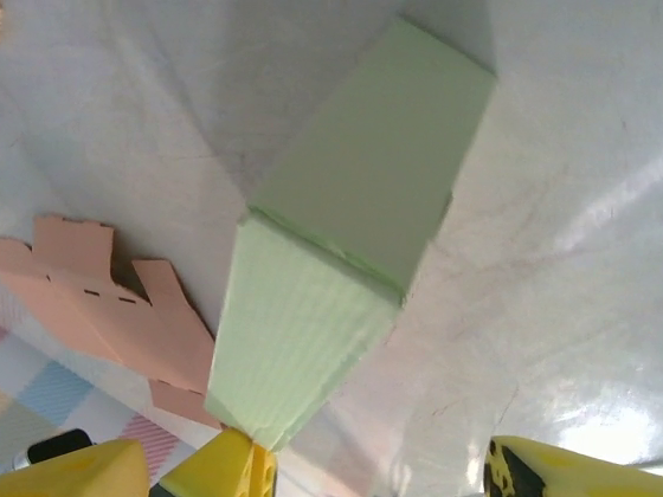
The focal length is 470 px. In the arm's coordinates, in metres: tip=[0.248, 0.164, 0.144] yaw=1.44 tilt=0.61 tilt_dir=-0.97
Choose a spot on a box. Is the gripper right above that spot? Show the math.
Box: at (347, 225)
Spot straight below the gripper: (371, 346)
Offset right in the picture ≈ -0.011 m
Offset up in the picture ≈ 0.026 m
Picture right, in the arm's axes = (cos(yaw), sin(yaw)) = (cos(1.44), sin(1.44)) = (0.130, 0.991)
Picture up, in the arm's axes = (-sin(yaw), cos(yaw)) = (-0.991, 0.130)
Move = offset right × picture right + offset up × picture up = -0.011 × (0.130, 0.991) + 0.026 × (-0.991, 0.130) = (-0.027, -0.008) m
Goal = tip + move = (0.248, 0.164) + (-0.027, -0.008) = (0.221, 0.156) m
Distance to move = √((-0.027)² + (-0.008)²) = 0.028 m
Lined up (within 0.02 m)? 0.028 ≥ 0.02, so no
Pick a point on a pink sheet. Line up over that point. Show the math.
Pink sheet: at (98, 308)
Spot straight below the gripper: (371, 346)
Offset right in the picture ≈ -0.289 m
Offset up in the picture ≈ -0.248 m, after correcting for the viewing angle (in raw pixels, the point is above the landing spot)
Picture right, in the arm's axes = (cos(yaw), sin(yaw)) = (cos(1.44), sin(1.44)) = (0.130, 0.991)
Picture up, in the arm's axes = (-sin(yaw), cos(yaw)) = (-0.991, 0.130)
Move = offset right × picture right + offset up × picture up = -0.289 × (0.130, 0.991) + (-0.248) × (-0.991, 0.130) = (0.208, -0.319) m
Goal = tip + move = (0.248, 0.164) + (0.208, -0.319) = (0.456, -0.155) m
Distance to move = √(0.208² + (-0.319)²) = 0.381 m
Already lined up (within 0.02 m)? 0.381 ≥ 0.02, so no
